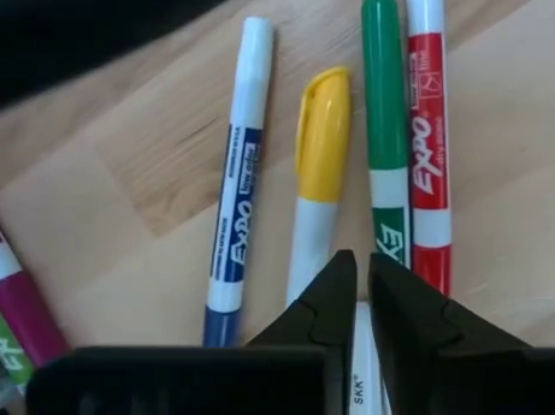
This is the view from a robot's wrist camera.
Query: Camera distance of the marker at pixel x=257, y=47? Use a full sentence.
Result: Judging by eye, the marker at pixel x=257, y=47 is 10.9 cm from the camera.
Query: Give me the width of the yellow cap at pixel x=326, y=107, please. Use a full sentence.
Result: The true width of the yellow cap at pixel x=326, y=107 is 1.6 cm.
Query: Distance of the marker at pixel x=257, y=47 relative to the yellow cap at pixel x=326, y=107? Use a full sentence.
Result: Taking depth into account, the yellow cap at pixel x=326, y=107 and the marker at pixel x=257, y=47 are 2.6 cm apart.
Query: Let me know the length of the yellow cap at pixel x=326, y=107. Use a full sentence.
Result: The overall length of the yellow cap at pixel x=326, y=107 works out to 3.7 cm.
